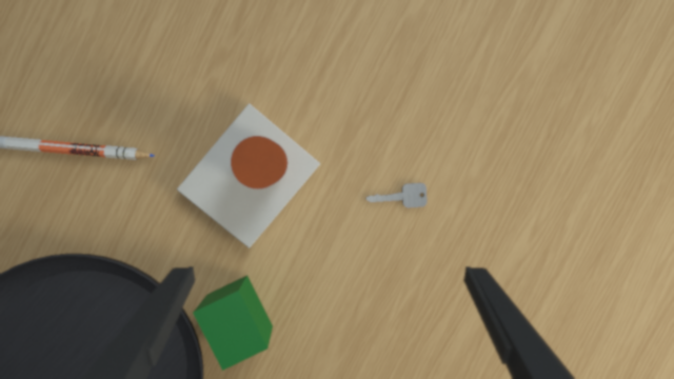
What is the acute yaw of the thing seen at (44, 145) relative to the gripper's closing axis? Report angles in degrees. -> Around 5°.
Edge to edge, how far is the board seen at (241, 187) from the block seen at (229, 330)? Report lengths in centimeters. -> Around 2.3 cm.
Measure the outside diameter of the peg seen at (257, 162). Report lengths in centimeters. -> Around 3.5 cm.
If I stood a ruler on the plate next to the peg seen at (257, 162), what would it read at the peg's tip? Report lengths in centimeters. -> Around 4.4 cm.
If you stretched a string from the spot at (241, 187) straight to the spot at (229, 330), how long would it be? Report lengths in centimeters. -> Around 10.1 cm.
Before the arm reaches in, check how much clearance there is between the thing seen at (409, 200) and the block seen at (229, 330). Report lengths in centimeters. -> Around 11.0 cm.
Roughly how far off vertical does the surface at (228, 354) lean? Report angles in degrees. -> Around 90°.
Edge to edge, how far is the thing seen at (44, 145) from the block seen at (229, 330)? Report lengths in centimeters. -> Around 11.2 cm.
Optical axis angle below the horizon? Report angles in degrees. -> Around 85°.
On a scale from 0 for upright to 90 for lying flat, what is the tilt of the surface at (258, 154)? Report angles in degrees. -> Around 90°.
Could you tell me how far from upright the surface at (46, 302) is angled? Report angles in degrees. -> Around 90°.
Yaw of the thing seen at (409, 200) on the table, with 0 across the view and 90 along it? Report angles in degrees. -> Around 4°.
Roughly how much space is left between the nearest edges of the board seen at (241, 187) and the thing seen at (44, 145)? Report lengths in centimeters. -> Around 2.9 cm.
